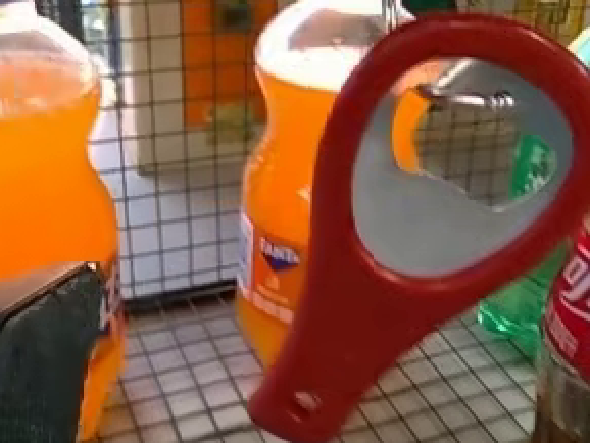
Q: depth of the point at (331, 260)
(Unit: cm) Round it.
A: 17 cm
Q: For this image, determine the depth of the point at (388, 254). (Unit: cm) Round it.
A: 17 cm
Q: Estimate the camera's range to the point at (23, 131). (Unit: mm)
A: 212 mm
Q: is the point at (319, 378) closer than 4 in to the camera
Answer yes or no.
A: No
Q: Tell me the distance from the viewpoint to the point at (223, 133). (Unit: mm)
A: 460 mm
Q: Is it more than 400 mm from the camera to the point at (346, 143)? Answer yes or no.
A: No
